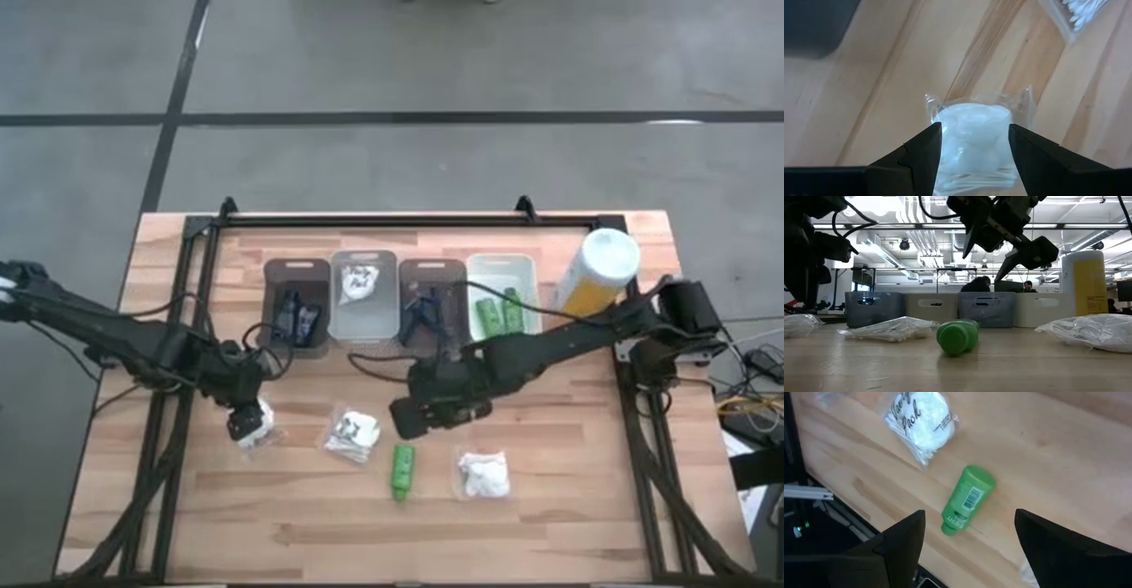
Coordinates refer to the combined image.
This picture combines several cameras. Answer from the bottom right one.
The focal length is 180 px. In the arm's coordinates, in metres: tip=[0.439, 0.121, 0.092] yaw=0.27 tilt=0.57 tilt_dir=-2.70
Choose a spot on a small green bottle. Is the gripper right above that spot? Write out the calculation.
Small green bottle: pixel (966, 500)
Where the gripper would land: (1017, 473)
Error right in the picture ≈ -0.042 m
Error up in the picture ≈ -0.030 m
Picture right, in the arm's axes = (cos(yaw), sin(yaw)) = (cos(0.27), sin(0.27)) = (0.964, 0.267)
Picture up, in the arm's axes = (-sin(yaw), cos(yaw)) = (-0.267, 0.964)
Move = error right × picture right + error up × picture up = -0.042 × (0.964, 0.267) + (-0.030) × (-0.267, 0.964) = (-0.032, -0.040) m
Target = tip + move = (0.439, 0.121) + (-0.032, -0.040) = (0.407, 0.081) m
Length of the move = √((-0.032)² + (-0.040)²) = 0.051 m
Lined up (within 0.02 m)? 0.051 ≥ 0.02, so no
